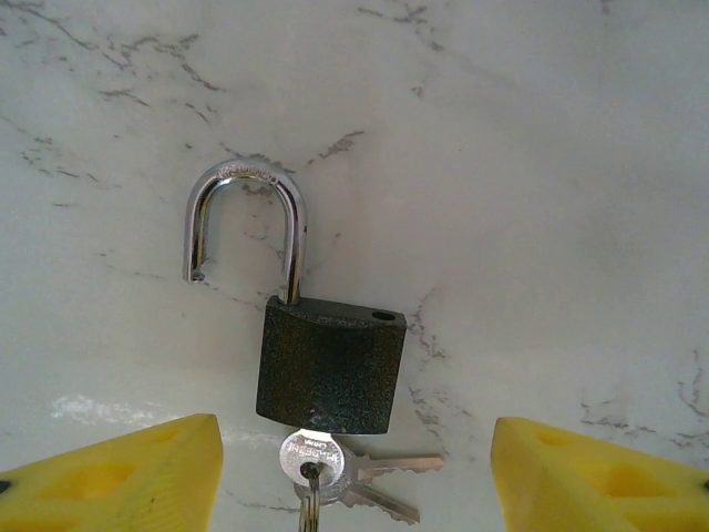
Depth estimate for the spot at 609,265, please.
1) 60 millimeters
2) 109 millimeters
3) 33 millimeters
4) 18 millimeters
2
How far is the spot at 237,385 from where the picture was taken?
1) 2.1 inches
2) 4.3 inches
2
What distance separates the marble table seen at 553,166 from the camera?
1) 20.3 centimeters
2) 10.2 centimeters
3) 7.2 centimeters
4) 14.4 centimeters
2
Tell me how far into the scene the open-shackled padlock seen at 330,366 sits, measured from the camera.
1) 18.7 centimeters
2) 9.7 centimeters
2
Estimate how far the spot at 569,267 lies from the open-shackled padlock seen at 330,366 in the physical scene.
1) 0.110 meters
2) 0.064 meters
2
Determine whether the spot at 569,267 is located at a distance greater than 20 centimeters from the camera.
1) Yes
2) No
2
